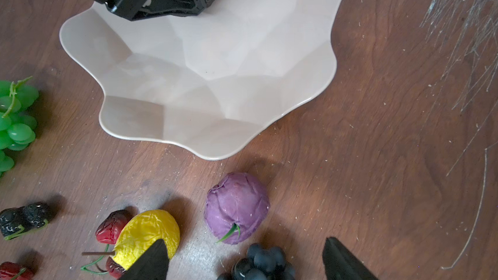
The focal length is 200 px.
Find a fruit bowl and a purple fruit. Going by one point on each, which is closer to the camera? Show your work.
Fruit bowl: at (199, 79), depth: about 22.6 cm
Purple fruit: at (238, 204), depth: about 16.2 cm
Compare the depths: 16.2 < 22.6
Closer to the camera: purple fruit
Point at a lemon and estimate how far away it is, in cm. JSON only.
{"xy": [153, 224], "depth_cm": 18.4}
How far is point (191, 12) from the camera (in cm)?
19.6
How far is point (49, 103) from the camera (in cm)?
25.6
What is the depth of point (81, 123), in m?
0.247
